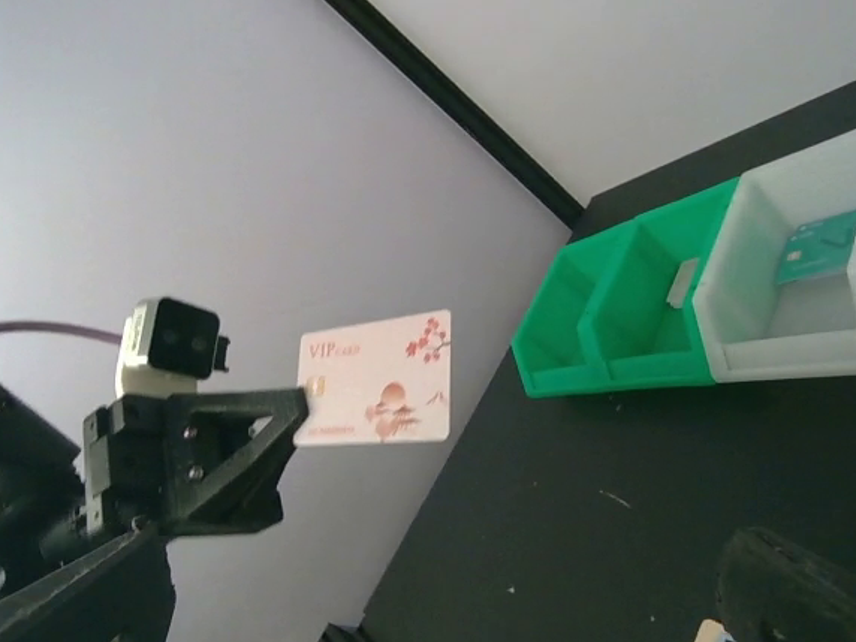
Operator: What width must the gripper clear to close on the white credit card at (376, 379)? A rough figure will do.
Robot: 2 in
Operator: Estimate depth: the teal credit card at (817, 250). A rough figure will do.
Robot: 18 in
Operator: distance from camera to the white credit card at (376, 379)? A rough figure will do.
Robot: 10 in
